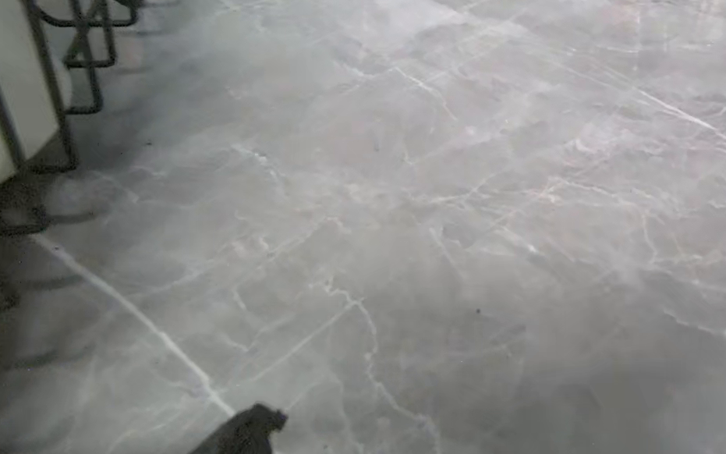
Question: Which is closest to the camera between the spot at pixel 504,378 and the spot at pixel 250,131?
Answer: the spot at pixel 504,378

Question: the depth at the spot at pixel 572,274? Measure in cm.
Answer: 18.9cm

Question: The spot at pixel 388,357 — depth? Measure in cm.
Answer: 19.2cm

